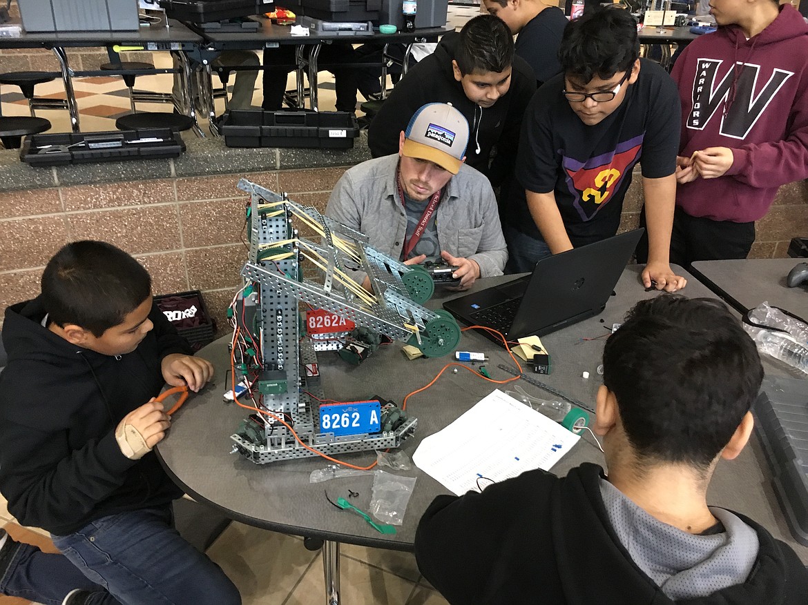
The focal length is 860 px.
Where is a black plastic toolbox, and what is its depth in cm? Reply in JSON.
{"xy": [100, 146], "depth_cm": 255.5}
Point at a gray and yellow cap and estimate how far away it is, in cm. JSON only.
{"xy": [437, 136], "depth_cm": 191.8}
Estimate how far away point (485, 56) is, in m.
2.15
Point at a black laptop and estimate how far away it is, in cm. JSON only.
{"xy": [550, 290], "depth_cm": 177.8}
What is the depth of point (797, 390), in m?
1.65
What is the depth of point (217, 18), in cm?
306.2
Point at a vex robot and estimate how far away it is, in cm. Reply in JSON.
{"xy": [295, 346], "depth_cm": 150.9}
